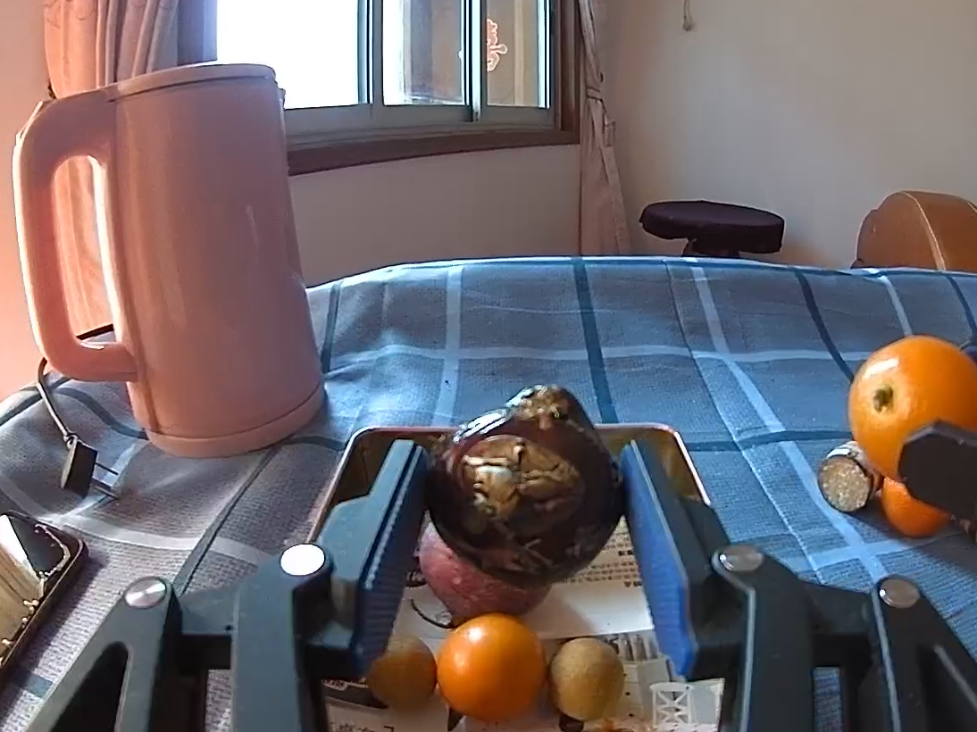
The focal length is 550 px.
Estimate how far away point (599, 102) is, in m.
2.350
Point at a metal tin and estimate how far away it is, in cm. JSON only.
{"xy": [366, 453], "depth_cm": 24.3}
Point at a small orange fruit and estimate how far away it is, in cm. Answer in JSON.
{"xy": [490, 662], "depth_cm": 14.2}
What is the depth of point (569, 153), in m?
2.375
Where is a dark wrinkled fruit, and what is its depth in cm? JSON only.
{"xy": [525, 488], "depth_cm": 10.4}
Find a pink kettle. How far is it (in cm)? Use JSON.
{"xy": [212, 352], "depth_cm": 28.3}
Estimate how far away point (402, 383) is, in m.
0.366
